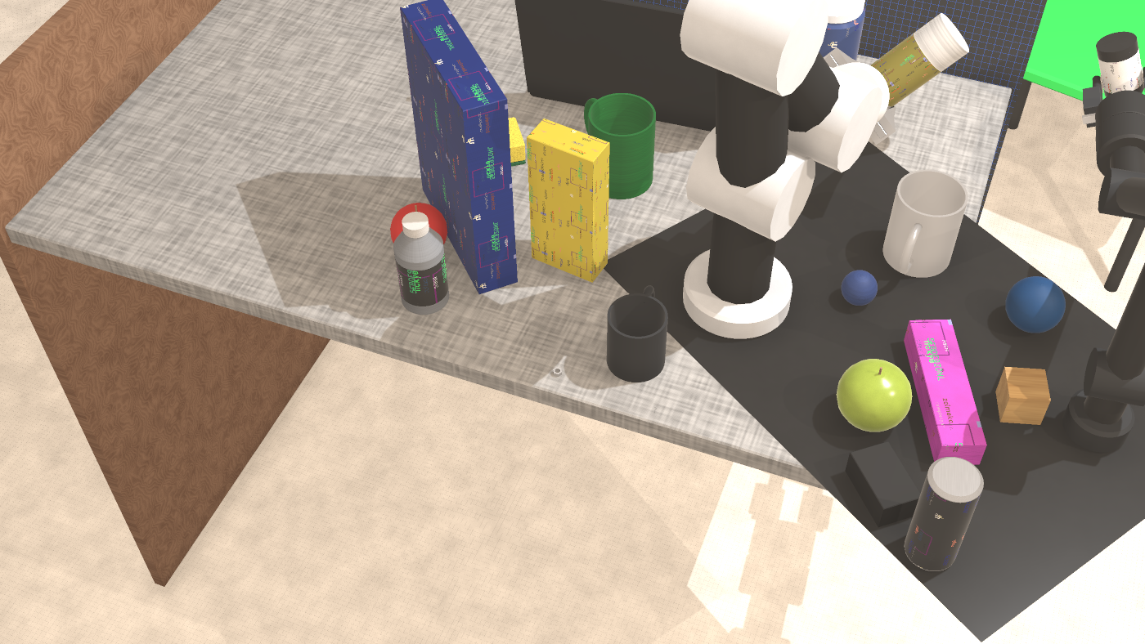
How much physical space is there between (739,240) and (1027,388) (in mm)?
355

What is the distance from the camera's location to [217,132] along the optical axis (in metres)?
1.824

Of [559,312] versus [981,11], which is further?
[981,11]

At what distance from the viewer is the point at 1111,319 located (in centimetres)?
276.4

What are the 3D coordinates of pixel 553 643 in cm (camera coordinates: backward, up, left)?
(-228.2, -55.3, 3.3)

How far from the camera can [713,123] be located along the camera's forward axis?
5.905 feet

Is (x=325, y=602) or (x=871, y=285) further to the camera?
(x=325, y=602)

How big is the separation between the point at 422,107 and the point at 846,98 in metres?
0.506

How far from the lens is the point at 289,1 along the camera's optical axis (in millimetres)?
2026

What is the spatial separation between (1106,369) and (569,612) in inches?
46.62

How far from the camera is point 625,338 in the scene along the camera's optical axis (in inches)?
58.00

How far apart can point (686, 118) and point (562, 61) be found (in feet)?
0.607

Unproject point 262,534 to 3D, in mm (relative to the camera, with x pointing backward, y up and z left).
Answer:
(-2433, -389, 569)

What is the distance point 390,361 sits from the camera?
106.42 inches

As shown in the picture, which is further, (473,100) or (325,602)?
(325,602)

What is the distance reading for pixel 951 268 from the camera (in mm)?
1642

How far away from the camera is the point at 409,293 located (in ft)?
5.169

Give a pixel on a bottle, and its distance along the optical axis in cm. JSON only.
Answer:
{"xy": [420, 266], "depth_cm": 153.5}
